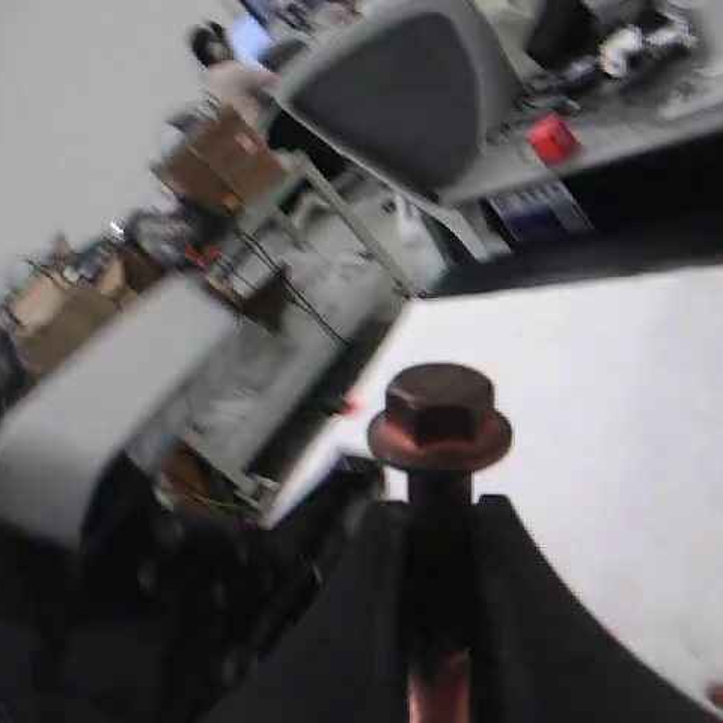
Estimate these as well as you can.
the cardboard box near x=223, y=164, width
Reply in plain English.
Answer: Close to 26 cm.
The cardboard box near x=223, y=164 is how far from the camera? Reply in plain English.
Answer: That's 195 cm.
